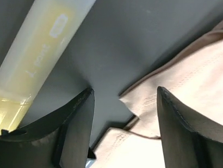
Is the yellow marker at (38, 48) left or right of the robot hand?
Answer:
left
